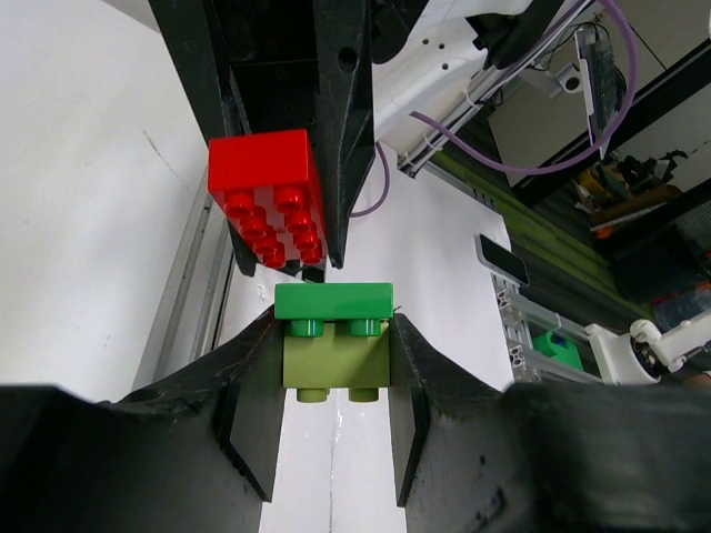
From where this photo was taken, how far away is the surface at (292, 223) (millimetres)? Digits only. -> 148
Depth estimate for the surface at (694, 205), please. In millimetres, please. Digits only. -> 3901
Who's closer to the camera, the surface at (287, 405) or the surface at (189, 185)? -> surface at (287, 405)
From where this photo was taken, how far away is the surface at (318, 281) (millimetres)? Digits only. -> 586
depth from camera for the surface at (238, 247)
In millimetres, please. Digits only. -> 175
